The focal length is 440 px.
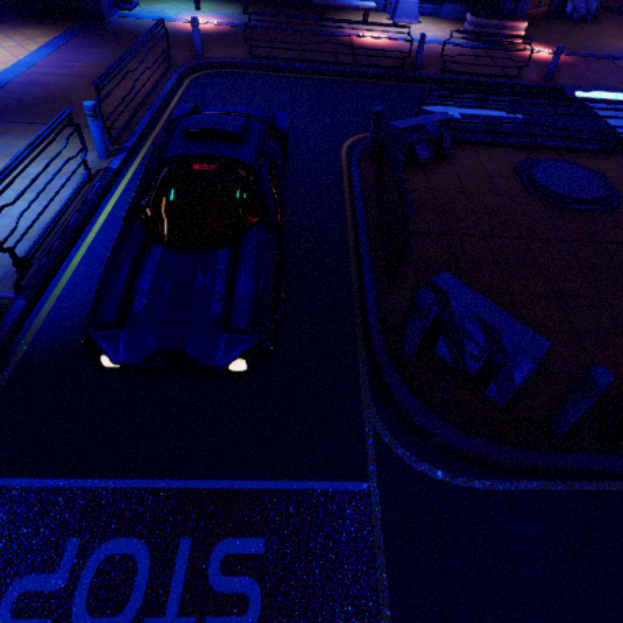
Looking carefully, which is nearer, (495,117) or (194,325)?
(194,325)

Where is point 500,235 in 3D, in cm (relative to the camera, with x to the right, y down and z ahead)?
(335, -137, 744)

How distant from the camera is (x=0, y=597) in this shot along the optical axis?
13.2 ft

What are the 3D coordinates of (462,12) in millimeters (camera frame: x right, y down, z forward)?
(6752, -13315, 17900)

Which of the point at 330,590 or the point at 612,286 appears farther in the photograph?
the point at 612,286

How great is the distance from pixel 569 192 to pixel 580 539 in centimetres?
655

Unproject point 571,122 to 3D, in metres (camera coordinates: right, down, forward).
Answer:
(7.39, -5.38, 11.54)

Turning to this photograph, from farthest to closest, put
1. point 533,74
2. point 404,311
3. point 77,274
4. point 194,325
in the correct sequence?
point 533,74 > point 77,274 > point 404,311 > point 194,325

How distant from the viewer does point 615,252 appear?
7283 mm

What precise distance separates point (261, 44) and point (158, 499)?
14253mm

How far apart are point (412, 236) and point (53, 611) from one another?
631cm

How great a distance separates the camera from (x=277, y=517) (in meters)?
4.49

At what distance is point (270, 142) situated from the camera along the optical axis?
6.32m

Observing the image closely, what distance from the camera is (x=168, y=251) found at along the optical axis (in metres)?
5.16

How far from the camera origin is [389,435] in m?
5.09

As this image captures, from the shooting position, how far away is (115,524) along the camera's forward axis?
4399mm

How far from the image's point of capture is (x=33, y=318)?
5.98 metres

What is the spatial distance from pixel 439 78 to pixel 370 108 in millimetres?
3379

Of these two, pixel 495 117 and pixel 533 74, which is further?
pixel 533 74

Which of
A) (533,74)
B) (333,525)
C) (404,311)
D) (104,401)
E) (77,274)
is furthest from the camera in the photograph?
(533,74)

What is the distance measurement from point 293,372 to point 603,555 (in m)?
3.67

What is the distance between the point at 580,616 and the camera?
4.04 metres

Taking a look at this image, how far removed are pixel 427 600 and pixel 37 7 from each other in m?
19.0
